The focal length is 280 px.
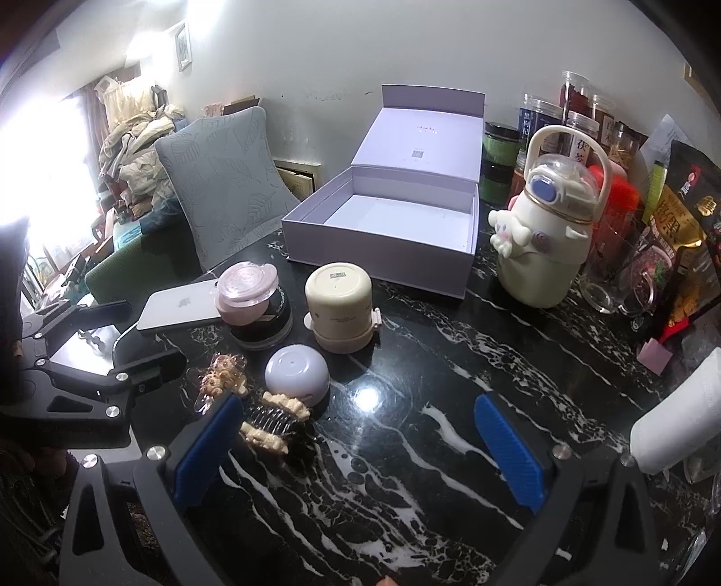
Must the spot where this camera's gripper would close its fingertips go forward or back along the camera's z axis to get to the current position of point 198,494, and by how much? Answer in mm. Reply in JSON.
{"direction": "back", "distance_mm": 66}

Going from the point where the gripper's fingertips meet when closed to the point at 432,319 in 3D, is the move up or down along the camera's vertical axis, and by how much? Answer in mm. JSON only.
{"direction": "up", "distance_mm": 29}

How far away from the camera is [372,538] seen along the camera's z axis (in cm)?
14.1

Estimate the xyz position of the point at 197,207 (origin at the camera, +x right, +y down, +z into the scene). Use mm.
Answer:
(-508, -332, 725)

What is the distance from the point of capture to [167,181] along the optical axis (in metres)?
1.427

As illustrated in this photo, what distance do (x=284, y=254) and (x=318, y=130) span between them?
72.7 cm

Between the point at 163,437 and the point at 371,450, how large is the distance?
0.617ft

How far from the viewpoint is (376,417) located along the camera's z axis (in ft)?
0.677

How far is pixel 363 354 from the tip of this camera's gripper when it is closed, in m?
0.119

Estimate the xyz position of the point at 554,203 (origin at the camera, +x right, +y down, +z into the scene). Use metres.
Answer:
(0.170, -0.094, 0.182)

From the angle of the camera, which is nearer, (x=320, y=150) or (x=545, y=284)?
(x=545, y=284)

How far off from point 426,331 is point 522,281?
11.9 cm

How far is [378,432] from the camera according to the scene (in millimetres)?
198

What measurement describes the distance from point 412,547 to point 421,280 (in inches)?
9.99

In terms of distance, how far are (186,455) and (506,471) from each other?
0.106 metres

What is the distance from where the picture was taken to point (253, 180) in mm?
850

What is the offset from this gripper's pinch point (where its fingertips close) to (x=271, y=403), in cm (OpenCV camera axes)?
(-6.2, 2.7, 5.2)

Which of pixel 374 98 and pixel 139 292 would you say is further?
pixel 139 292

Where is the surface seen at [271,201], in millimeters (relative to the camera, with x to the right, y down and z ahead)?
(-313, -403, 915)

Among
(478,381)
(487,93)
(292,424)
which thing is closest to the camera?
(292,424)

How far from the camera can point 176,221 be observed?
0.786 metres

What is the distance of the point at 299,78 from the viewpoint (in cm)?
70.5

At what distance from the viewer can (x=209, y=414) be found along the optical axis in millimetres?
85

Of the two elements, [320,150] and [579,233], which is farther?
[320,150]

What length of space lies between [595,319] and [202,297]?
497mm

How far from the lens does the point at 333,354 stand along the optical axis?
24.9cm

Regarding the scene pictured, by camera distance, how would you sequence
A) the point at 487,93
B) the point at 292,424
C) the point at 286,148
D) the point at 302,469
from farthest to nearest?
the point at 286,148 > the point at 487,93 > the point at 302,469 > the point at 292,424
